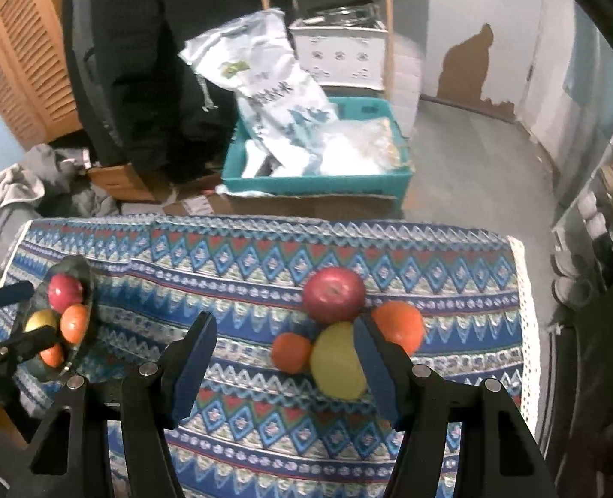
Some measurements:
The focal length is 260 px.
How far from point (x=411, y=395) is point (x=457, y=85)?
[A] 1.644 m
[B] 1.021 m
A
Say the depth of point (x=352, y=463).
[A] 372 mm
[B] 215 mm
B
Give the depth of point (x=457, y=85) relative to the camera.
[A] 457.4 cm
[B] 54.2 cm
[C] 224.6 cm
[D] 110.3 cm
D
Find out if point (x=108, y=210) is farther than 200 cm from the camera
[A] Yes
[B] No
B
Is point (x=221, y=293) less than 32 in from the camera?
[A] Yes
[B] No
A
